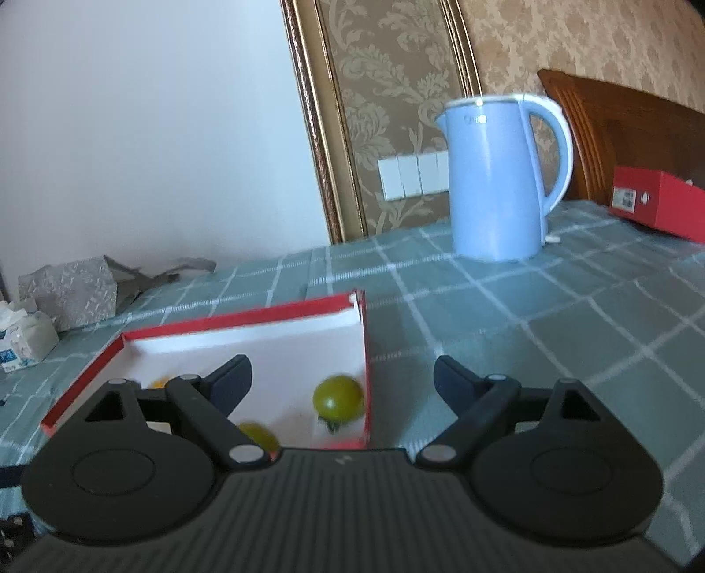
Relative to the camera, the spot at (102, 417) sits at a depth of 66 mm.
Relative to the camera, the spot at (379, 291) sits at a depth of 414 mm.
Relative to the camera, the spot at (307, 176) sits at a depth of 743 mm.
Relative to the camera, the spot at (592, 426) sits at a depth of 53 mm.
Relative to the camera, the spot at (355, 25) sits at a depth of 552 mm.
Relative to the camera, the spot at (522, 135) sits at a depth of 369 mm.
